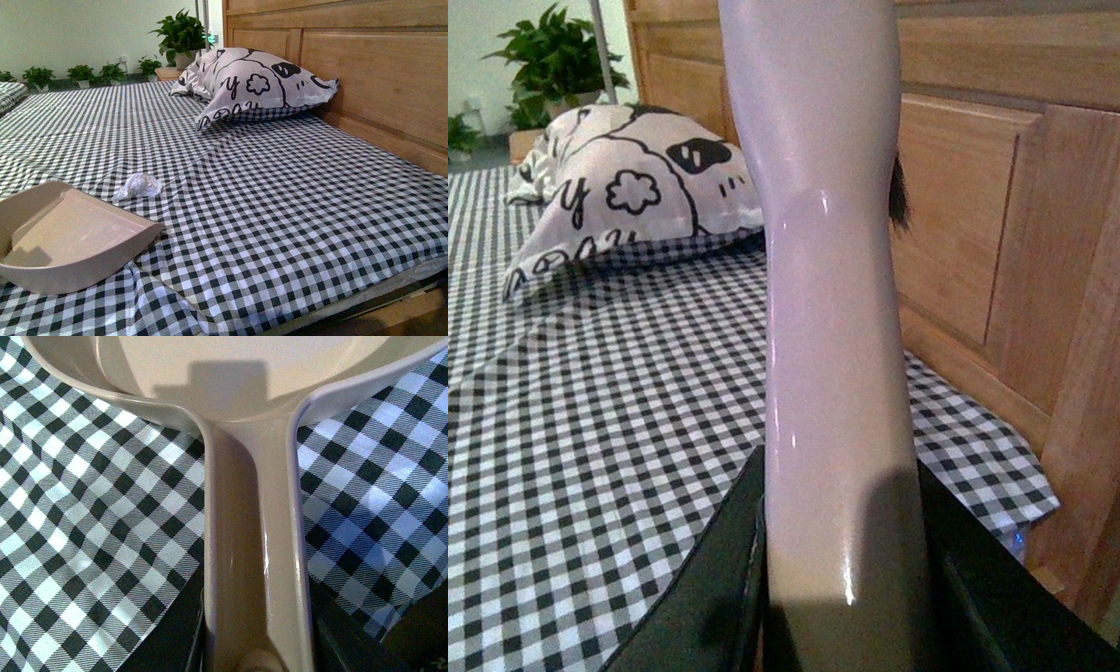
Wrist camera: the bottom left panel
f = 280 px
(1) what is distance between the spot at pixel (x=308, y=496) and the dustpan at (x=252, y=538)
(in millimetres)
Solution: 65 mm
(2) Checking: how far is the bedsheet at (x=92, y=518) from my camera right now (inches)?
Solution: 6.4 in
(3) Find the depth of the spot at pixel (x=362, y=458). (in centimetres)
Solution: 14.1 cm
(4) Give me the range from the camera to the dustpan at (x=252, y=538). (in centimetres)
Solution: 8.9 cm
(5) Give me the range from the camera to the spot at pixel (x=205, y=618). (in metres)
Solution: 0.073 m
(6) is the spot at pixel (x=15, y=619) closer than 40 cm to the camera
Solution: Yep
